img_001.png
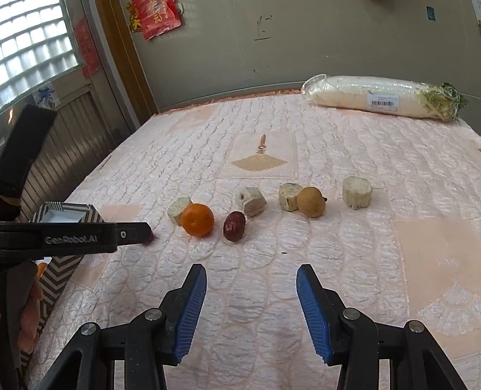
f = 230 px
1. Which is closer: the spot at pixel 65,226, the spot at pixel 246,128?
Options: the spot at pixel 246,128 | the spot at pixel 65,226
the spot at pixel 65,226
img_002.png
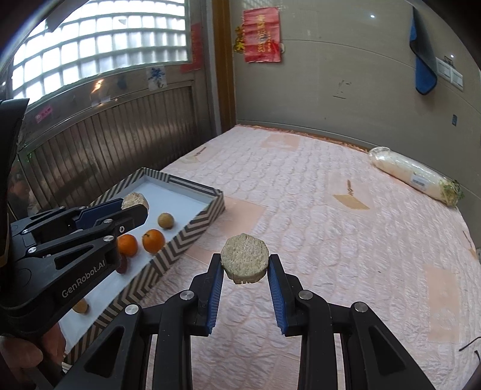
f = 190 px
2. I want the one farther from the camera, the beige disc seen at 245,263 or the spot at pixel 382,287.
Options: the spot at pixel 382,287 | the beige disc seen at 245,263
the spot at pixel 382,287
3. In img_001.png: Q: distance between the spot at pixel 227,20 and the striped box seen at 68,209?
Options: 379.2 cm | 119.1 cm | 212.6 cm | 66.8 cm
66.8 cm
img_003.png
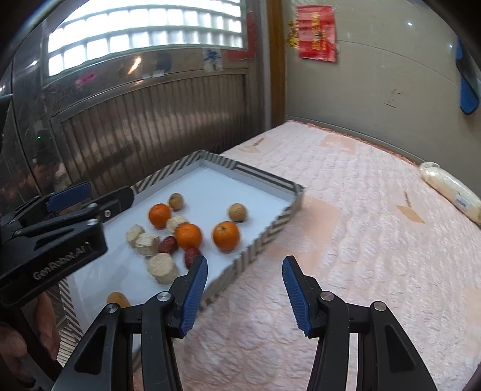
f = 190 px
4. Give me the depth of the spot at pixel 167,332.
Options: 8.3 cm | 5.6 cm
5.6 cm
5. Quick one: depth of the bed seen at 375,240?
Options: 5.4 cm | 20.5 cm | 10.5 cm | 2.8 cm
20.5 cm
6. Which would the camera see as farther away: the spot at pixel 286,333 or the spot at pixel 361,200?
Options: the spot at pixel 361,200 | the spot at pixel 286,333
the spot at pixel 361,200
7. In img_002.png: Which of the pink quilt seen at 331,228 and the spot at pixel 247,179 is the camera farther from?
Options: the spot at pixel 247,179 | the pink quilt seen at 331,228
the spot at pixel 247,179
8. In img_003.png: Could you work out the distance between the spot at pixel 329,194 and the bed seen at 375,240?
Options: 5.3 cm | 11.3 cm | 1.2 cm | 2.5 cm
11.3 cm
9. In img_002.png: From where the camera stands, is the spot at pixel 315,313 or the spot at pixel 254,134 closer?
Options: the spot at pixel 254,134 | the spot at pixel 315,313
the spot at pixel 315,313
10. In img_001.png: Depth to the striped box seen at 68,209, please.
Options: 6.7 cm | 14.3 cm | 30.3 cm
30.3 cm
